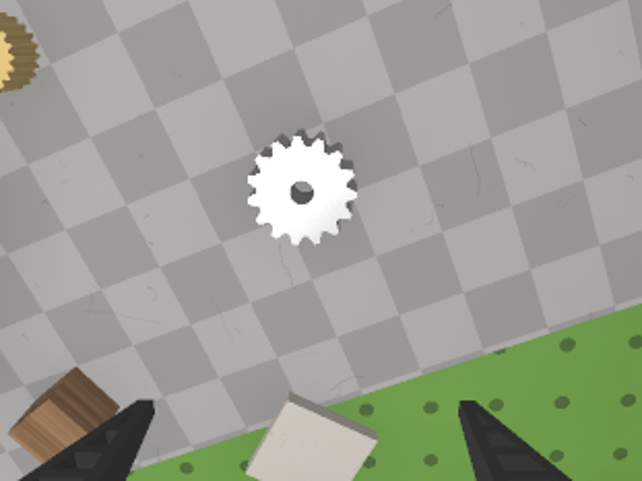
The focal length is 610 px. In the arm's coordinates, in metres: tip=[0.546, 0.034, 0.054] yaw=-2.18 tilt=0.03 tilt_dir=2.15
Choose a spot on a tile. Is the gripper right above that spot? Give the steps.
Tile: pixel (310, 451)
Where the gripper would land: (319, 289)
Error right in the image ≈ -0.004 m
Error up in the image ≈ -0.076 m
Image right, in the arm's axes = (cos(yaw), sin(yaw)) = (cos(-2.18), sin(-2.18)) = (-0.572, -0.820)
Image up, in the arm's axes = (-sin(yaw), cos(yaw)) = (0.820, -0.572)
Move = error right * image right + error up * image up = -0.004 * (-0.572, -0.820) + (-0.076) * (0.820, -0.572) = (-0.060, 0.047) m
Target = tip + move = (0.546, 0.034) + (-0.060, 0.047) = (0.486, 0.081) m
Distance to move = sqrt((-0.060)^2 + 0.047^2) = 0.076 m
Lined up (within 0.02 m)? 0.076 >= 0.02, so no
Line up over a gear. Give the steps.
Gear: pixel (300, 205)
Where the gripper would land: (319, 289)
Error right in the image ≈ -0.005 m
Error up in the image ≈ 0.042 m
Image right, in the arm's axes = (cos(yaw), sin(yaw)) = (cos(-2.18), sin(-2.18)) = (-0.572, -0.820)
Image up, in the arm's axes = (-sin(yaw), cos(yaw)) = (0.820, -0.572)
Move = error right * image right + error up * image up = -0.005 * (-0.572, -0.820) + 0.042 * (0.820, -0.572) = (0.037, -0.020) m
Target = tip + move = (0.546, 0.034) + (0.037, -0.020) = (0.583, 0.014) m
Distance to move = sqrt(0.037^2 + (-0.020)^2) = 0.042 m
Lined up already (within 0.02 m)? 0.042 >= 0.02, so no
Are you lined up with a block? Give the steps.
Block: pixel (62, 415)
Where the gripper would land: (319, 289)
Error right in the image ≈ -0.105 m
Error up in the image ≈ -0.045 m
Image right, in the arm's axes = (cos(yaw), sin(yaw)) = (cos(-2.18), sin(-2.18)) = (-0.572, -0.820)
Image up, in the arm's axes = (-sin(yaw), cos(yaw)) = (0.820, -0.572)
Move = error right * image right + error up * image up = -0.105 * (-0.572, -0.820) + (-0.045) * (0.820, -0.572) = (0.023, 0.112) m
Target = tip + move = (0.546, 0.034) + (0.023, 0.112) = (0.569, 0.146) m
Distance to move = sqrt(0.023^2 + 0.112^2) = 0.114 m
Lined up (within 0.02 m)? 0.114 >= 0.02, so no
